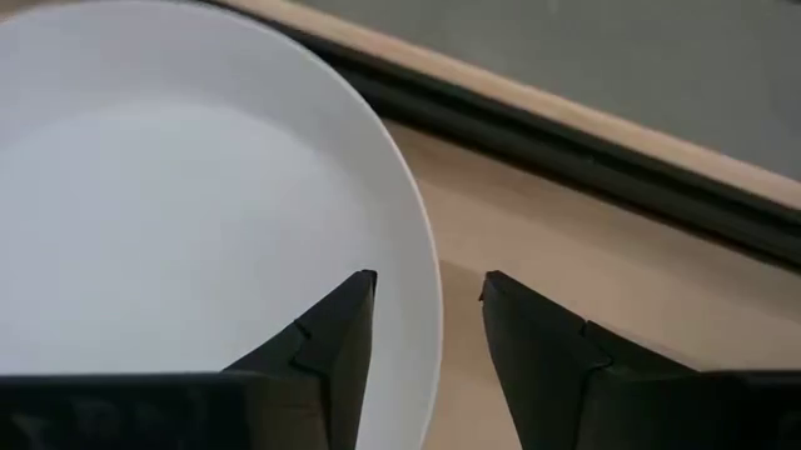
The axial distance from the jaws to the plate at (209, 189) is 0.089 m.
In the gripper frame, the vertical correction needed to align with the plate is 0.004 m up.
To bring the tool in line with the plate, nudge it left.
